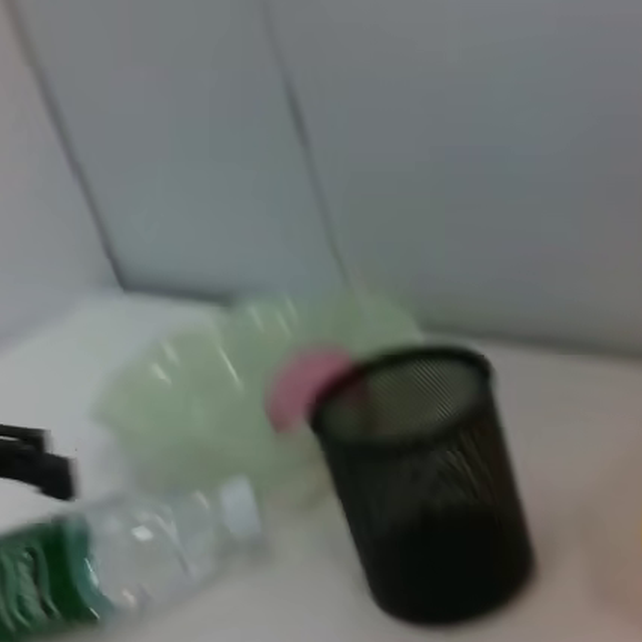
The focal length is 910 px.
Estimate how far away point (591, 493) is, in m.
0.454
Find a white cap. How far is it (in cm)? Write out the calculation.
Pixel: (239, 504)
Endpoints: (234, 477), (245, 542)
Size in pixels = sqrt((245 - 234)^2 + (542 - 477)^2) = 66 px
Actual size ≈ 3.4 cm
Depth = focal length * actual size / size in pixels = 910 * 3.4 / 66 = 46.9 cm
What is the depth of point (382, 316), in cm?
61.4
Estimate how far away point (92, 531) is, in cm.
46.6
